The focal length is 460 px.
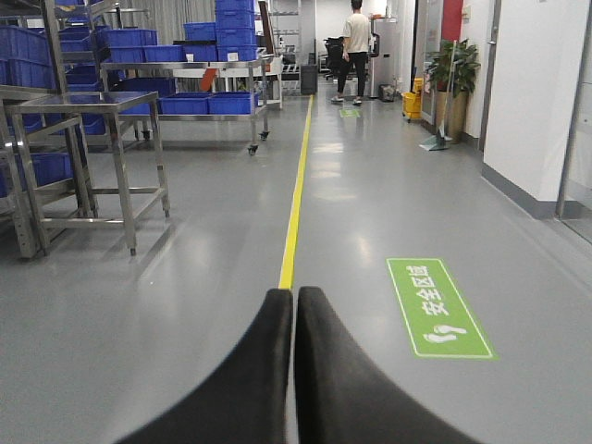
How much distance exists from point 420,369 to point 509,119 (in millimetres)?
2194

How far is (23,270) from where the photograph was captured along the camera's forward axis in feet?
7.311

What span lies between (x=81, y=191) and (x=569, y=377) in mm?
2641

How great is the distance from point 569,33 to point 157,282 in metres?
2.430

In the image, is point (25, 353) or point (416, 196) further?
point (416, 196)

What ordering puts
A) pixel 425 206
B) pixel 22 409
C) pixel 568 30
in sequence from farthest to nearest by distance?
pixel 425 206
pixel 568 30
pixel 22 409

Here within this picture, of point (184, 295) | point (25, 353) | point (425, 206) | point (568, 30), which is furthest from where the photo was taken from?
point (425, 206)

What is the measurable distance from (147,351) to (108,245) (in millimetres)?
1091

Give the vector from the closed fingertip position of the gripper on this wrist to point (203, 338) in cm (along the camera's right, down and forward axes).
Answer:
(-32.5, 42.8, 149.1)

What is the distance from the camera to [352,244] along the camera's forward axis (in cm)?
244.0

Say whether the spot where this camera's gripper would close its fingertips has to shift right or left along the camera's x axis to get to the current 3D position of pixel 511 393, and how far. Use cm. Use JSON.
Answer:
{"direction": "right", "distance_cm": 65.9}

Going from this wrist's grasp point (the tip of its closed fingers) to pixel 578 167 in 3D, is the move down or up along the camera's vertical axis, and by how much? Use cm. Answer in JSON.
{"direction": "up", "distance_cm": 24.9}

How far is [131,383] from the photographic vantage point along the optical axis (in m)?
1.409

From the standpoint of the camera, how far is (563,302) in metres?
1.891

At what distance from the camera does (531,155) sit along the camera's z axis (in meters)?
2.823

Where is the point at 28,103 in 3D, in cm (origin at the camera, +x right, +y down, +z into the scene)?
(-127.4, -49.9, 220.0)

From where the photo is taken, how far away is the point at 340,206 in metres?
2.987

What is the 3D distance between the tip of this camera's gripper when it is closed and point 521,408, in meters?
1.506

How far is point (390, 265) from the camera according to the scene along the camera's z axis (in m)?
2.208

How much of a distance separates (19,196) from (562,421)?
2.362 metres

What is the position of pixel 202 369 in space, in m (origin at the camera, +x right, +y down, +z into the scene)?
(-0.299, 0.517, 1.469)

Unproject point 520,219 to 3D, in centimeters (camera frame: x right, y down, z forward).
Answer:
(133.4, 7.2, 274.4)

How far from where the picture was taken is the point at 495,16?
399.7cm

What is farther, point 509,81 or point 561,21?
point 509,81

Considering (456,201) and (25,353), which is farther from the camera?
(456,201)

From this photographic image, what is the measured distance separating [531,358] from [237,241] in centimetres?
141.5

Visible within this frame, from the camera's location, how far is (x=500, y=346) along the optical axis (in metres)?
1.623
